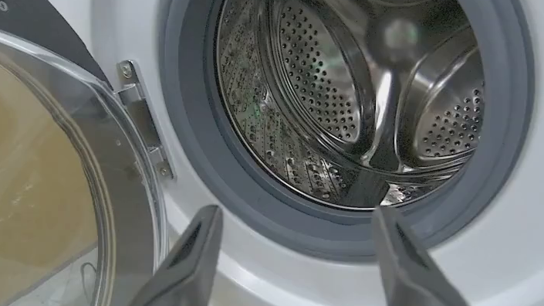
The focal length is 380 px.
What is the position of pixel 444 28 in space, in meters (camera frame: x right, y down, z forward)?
(0.262, -0.189, 0.583)

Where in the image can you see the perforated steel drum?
(354, 76)

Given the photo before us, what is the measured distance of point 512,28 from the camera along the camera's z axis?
0.24 meters

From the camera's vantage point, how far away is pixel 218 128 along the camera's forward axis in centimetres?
46.6

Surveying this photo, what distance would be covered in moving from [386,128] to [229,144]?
355mm

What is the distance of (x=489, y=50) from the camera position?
25.0 cm

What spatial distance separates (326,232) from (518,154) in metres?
0.20

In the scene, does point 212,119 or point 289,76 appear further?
point 289,76

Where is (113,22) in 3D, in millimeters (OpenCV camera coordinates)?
(-164, -133, 412)

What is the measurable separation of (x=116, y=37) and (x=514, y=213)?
41.4 centimetres

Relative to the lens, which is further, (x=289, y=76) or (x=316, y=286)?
(x=289, y=76)

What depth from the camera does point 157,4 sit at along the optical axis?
0.38 meters

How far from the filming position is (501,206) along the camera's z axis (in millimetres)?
287

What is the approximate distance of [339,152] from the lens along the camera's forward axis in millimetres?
744

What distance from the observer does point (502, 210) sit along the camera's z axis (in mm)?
288

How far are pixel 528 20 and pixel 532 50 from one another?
0.75 inches

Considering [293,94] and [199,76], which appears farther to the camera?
[293,94]

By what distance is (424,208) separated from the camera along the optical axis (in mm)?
338
